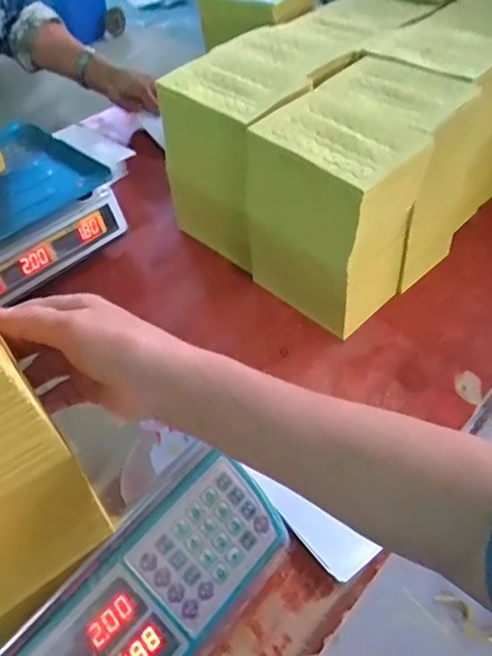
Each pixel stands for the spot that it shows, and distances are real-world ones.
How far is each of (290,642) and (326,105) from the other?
53.5 cm

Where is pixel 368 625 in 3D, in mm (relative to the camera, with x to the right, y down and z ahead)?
(268, 654, 1128)

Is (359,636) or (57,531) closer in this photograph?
(57,531)

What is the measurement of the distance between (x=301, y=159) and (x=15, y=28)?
74.5 cm

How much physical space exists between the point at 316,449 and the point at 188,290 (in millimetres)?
457

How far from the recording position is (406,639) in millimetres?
1102

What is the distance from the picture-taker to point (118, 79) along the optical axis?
95.6 centimetres

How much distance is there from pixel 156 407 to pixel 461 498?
193mm

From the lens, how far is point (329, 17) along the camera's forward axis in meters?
0.750

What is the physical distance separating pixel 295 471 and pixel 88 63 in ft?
2.977

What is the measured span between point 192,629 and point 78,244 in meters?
0.504

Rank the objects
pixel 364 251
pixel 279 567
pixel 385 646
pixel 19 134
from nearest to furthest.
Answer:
pixel 279 567, pixel 364 251, pixel 19 134, pixel 385 646

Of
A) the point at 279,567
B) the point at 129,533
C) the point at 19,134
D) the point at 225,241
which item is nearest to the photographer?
the point at 129,533

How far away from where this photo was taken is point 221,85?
0.614m

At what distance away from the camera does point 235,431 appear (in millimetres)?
320

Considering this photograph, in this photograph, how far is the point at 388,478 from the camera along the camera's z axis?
1.049ft

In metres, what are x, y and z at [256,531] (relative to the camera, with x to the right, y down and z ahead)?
(0.009, 0.182, 0.459)

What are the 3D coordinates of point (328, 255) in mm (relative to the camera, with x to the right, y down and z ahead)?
(95, -84, 592)

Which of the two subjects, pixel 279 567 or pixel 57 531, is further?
pixel 279 567

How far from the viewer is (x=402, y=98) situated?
57.8 cm

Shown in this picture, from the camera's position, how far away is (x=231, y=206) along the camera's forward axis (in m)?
0.658

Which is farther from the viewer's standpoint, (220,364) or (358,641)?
(358,641)

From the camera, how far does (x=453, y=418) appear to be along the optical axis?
0.588m
